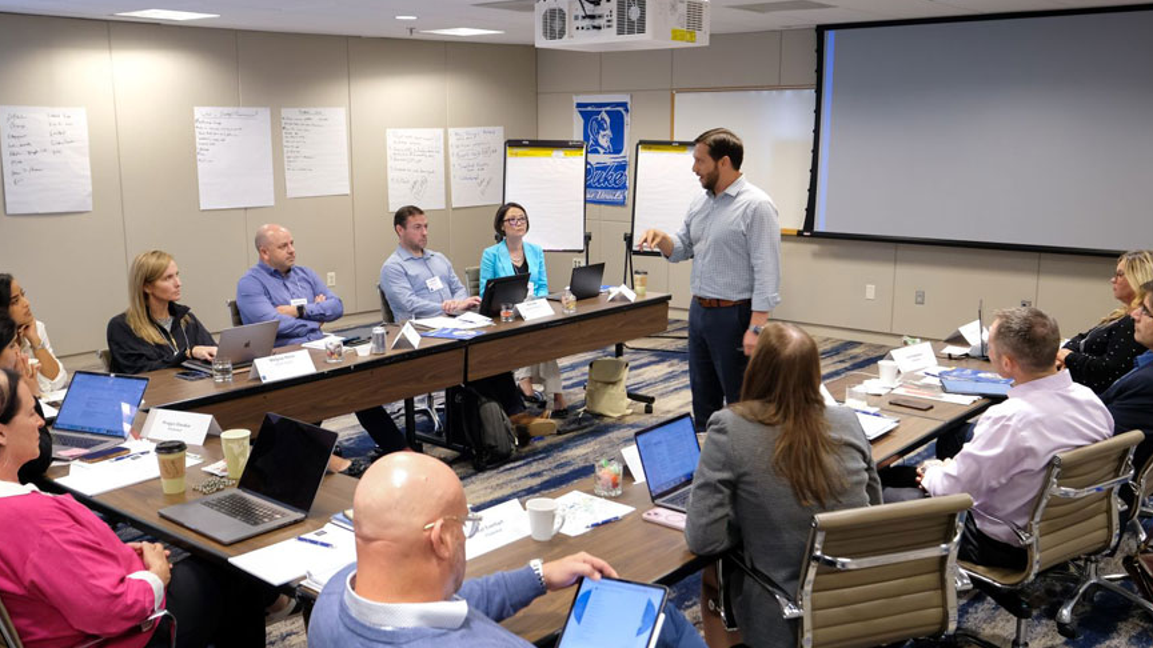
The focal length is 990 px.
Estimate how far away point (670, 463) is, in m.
2.871
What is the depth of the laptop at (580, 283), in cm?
618.4
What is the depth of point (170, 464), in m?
2.869
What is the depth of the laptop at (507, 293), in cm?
551.6
